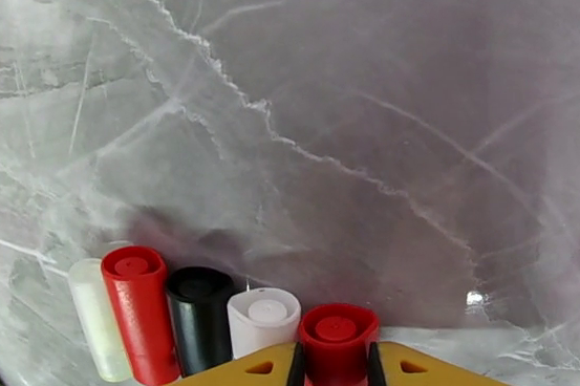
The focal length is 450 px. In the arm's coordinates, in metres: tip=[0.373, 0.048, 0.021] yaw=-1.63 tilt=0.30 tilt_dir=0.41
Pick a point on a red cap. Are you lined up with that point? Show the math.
Red cap: at (336, 343)
Going straight down, the gripper lands at: (343, 359)
Gap right in the picture ≈ -0.001 m
Gap up in the picture ≈ 0.007 m
Picture right, in the arm's axes = (cos(yaw), sin(yaw)) = (cos(-1.63), sin(-1.63)) = (-0.059, -0.998)
Picture up, in the arm's axes = (-sin(yaw), cos(yaw)) = (0.998, -0.059)
Move = gap right · picture right + gap up · picture up = -0.001 · (-0.059, -0.998) + 0.007 · (0.998, -0.059) = (0.007, 0.001) m
New position = tip + move = (0.373, 0.048) + (0.007, 0.001) = (0.380, 0.049) m
Length of the move = √(0.007² + 0.001²) = 0.007 m
Lined up (within 0.02 m)? 0.007 < 0.02, so yes
